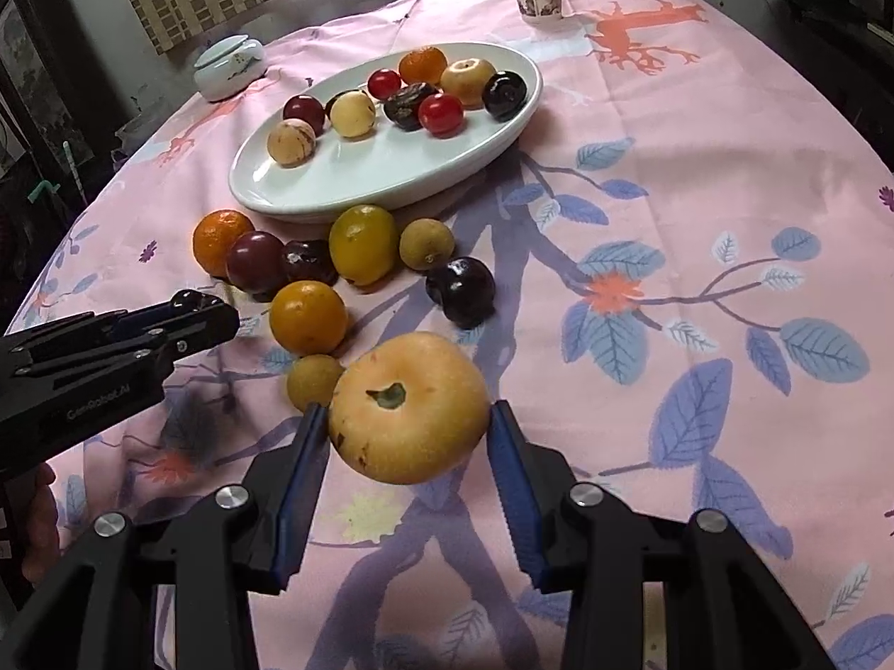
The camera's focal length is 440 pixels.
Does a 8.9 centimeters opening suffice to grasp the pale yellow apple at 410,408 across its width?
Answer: yes
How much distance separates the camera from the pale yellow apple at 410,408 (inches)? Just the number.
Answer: 4.4
